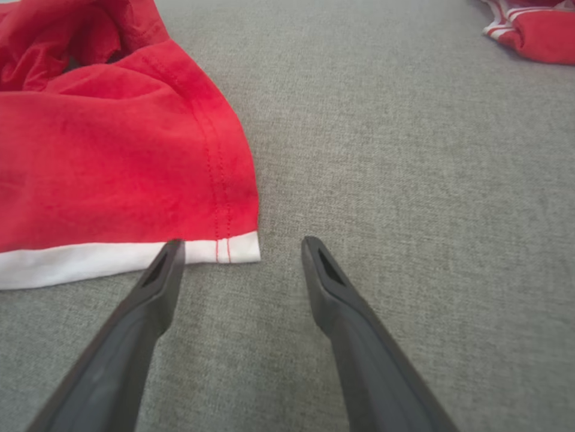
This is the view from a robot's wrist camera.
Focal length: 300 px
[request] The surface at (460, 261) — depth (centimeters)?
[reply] 11.1 centimeters
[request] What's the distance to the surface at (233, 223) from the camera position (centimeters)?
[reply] 11.1 centimeters
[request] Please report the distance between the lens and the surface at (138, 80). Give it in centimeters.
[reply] 12.8 centimeters
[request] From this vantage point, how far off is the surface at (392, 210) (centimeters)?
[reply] 12.1 centimeters
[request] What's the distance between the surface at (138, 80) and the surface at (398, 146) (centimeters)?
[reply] 12.3 centimeters
